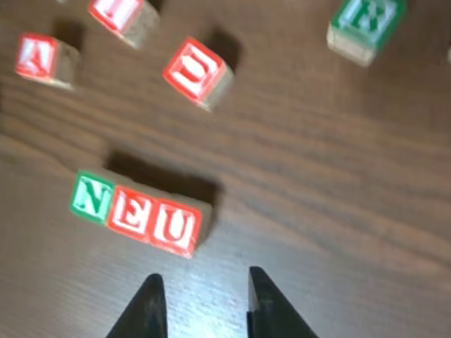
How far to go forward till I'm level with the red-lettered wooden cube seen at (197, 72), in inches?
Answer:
6.4
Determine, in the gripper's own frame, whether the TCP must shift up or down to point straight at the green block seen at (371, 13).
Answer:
up
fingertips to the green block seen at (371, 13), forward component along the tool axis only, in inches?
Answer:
5.9
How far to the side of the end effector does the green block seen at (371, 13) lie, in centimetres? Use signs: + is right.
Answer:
+9.5
